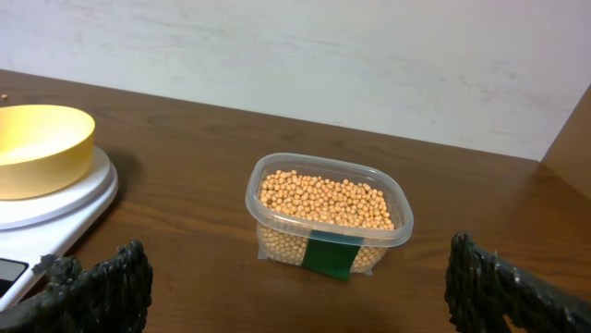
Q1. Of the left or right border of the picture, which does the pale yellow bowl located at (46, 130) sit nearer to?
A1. Left.

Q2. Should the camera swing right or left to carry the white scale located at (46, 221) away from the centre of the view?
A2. Right.

